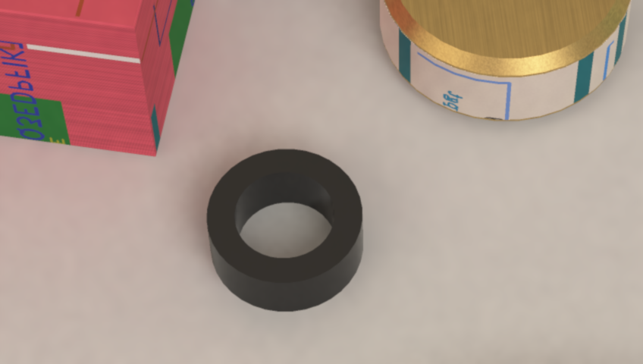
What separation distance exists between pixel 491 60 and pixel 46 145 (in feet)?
0.502

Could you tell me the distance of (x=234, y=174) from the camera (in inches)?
29.53

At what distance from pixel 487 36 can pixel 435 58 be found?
1.8cm

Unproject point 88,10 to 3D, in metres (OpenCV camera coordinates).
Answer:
(-0.072, -0.053, 0.717)

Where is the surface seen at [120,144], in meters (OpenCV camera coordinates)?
(-0.067, -0.013, 0.773)

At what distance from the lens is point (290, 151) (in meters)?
0.754

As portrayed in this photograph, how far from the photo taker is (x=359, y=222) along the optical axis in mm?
739

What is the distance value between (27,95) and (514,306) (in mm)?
172

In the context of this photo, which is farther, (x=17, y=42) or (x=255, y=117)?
(x=255, y=117)

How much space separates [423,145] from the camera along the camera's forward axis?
0.777 m

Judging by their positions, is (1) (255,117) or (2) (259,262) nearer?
(2) (259,262)

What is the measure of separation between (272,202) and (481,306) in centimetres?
7.8

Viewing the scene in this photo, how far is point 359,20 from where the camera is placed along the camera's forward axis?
0.804 meters

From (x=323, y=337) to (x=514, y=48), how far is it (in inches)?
4.43

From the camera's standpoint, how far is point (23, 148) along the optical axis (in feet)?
2.560

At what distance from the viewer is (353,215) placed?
0.741 meters

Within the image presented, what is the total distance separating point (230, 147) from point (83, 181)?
0.165ft

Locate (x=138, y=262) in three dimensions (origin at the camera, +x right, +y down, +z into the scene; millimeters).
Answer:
(-60, 26, 756)

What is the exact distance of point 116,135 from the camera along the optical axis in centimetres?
76.9

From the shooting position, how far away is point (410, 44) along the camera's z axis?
76.4cm
